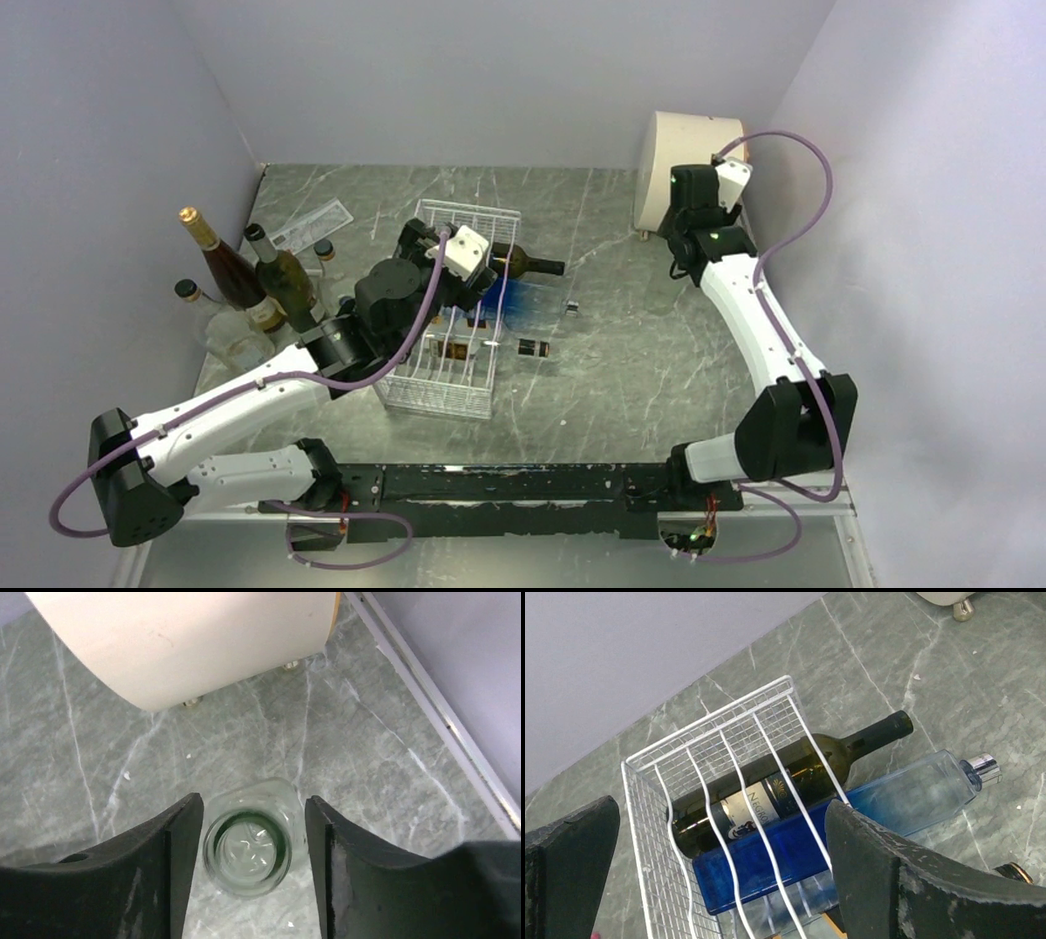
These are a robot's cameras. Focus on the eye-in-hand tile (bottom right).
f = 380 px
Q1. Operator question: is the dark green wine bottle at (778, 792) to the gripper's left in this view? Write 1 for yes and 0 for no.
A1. 0

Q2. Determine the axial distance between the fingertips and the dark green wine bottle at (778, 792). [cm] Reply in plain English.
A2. The forward distance from the fingertips along the gripper's axis to the dark green wine bottle at (778, 792) is 14.7 cm.

